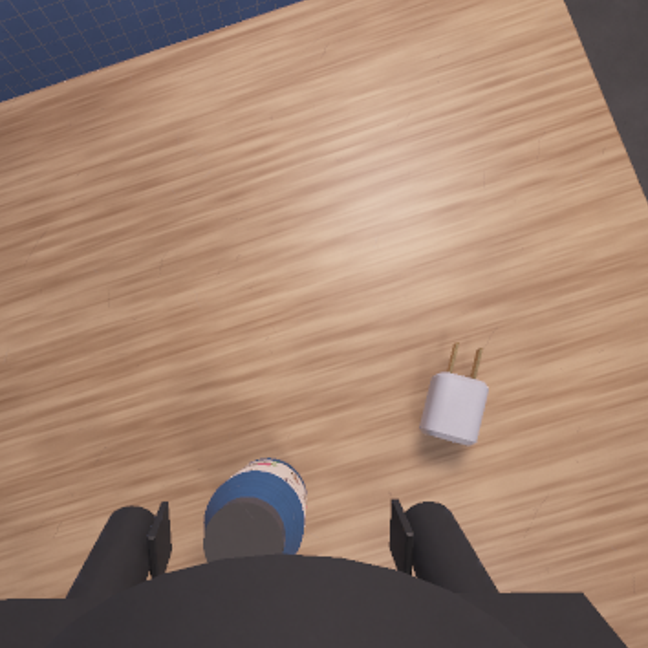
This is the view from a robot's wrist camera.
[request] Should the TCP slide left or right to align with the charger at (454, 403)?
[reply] It's right for the charger at (454, 403).
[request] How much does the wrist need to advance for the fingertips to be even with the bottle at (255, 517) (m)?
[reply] About 0.059 m along the axis.
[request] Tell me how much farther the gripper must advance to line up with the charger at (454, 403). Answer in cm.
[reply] Something like 14.1 cm.
